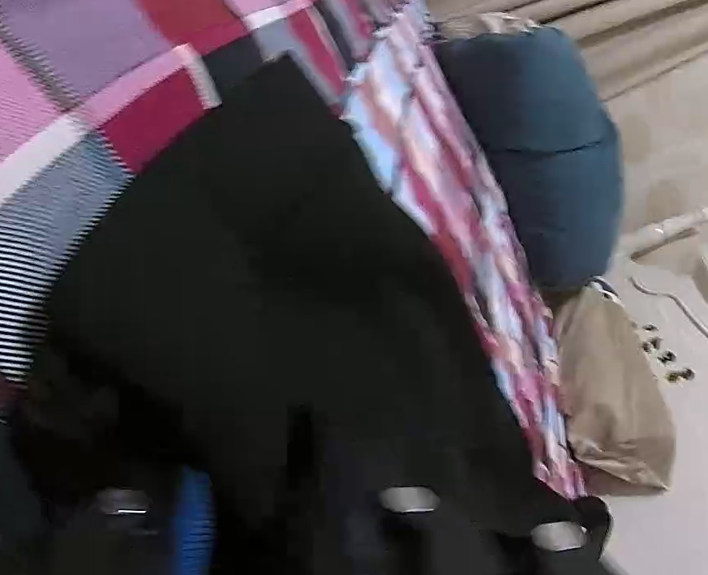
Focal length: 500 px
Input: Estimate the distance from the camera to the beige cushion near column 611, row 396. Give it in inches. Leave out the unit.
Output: 30.9
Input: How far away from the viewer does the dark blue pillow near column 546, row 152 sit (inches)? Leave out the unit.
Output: 30.5
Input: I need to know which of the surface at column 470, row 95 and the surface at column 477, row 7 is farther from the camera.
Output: surface at column 477, row 7
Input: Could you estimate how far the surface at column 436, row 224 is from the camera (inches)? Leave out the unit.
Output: 15.1
